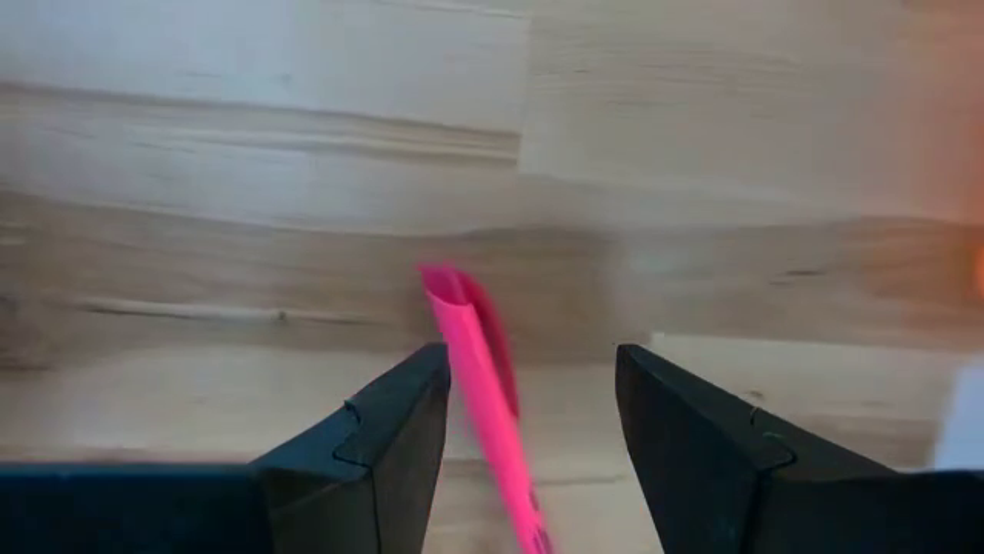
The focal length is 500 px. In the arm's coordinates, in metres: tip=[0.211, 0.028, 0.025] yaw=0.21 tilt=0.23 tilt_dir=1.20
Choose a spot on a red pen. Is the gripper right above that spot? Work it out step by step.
Red pen: at (478, 370)
Going straight down, the gripper lands at: (512, 325)
Offset right in the picture ≈ -0.011 m
Offset up in the picture ≈ -0.011 m
Picture right, in the arm's axes = (cos(yaw), sin(yaw)) = (cos(0.21), sin(0.21)) = (0.978, 0.208)
Picture up, in the arm's axes = (-sin(yaw), cos(yaw)) = (-0.208, 0.978)
Move = offset right × picture right + offset up × picture up = -0.011 × (0.978, 0.208) + (-0.011) × (-0.208, 0.978) = (-0.008, -0.013) m
Goal = tip + move = (0.211, 0.028) + (-0.008, -0.013) = (0.203, 0.015) m
Distance to move = √((-0.008)² + (-0.013)²) = 0.015 m
Lined up (within 0.02 m)? 0.015 < 0.02, so yes
